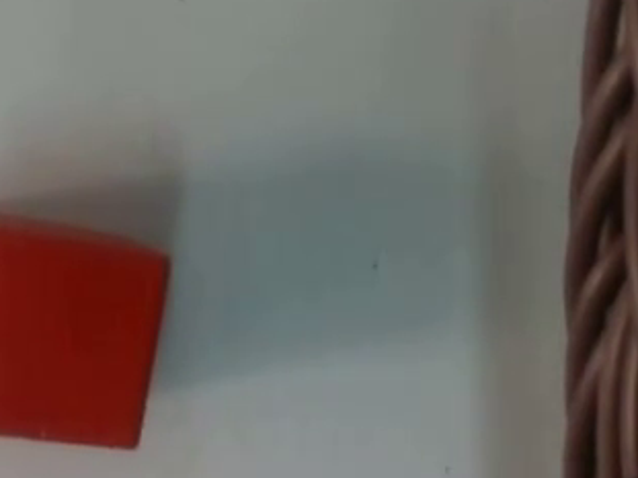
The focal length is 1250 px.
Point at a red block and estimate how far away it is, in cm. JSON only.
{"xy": [48, 329], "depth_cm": 18.4}
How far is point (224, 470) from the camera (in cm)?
21.9
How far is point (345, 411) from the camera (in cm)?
22.7
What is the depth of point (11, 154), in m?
0.202
